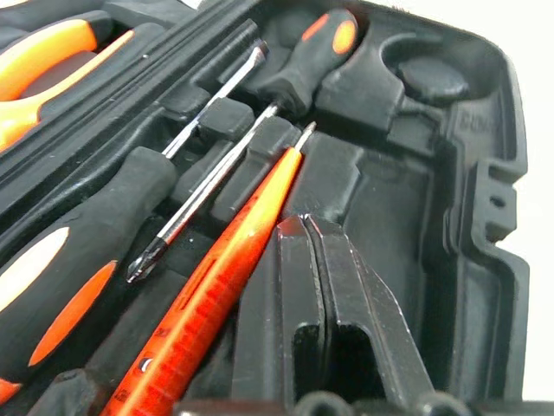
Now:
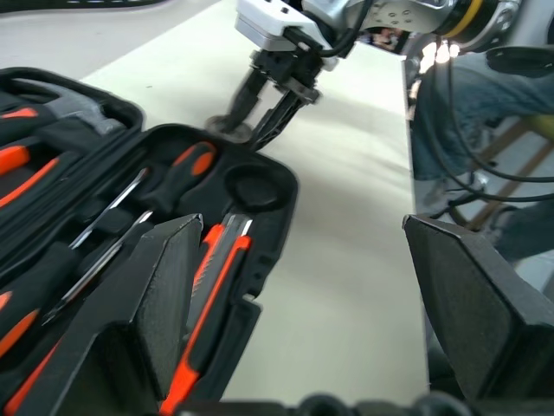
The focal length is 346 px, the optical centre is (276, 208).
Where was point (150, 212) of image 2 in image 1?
[277, 106]
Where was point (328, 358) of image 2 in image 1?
out of view
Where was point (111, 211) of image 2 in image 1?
[219, 103]
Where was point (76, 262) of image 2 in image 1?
[173, 180]
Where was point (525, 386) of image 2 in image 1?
on the gripper
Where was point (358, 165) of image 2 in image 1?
out of view
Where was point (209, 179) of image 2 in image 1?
[360, 57]
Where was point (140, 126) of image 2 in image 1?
out of view
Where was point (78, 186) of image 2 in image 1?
[166, 67]
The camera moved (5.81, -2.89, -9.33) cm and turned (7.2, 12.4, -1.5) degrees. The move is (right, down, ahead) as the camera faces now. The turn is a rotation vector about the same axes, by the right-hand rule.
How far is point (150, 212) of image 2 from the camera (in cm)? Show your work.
Same point in image 1: (277, 106)
Lens distortion: small
With the camera's turn undone = (277, 106) rotated by (-7.2, -12.4, 1.5) degrees = (204, 149)
Disparity in y = 149 - 212 = -63 px
Pixels from centre = 149 - 208 = -59 px
Depth = (focal length * move down - pixels from centre * move ahead) / disparity = (346 * (-2.89) - (-59) * (-9.33)) / (-63) = (-999.94 - 550.47) / (-63) = -1550.41 / (-63) = 24.6 cm
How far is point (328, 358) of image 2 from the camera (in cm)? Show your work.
Same point in image 1: out of view, so can't triangulate
Estimated depth: about 21.9 cm
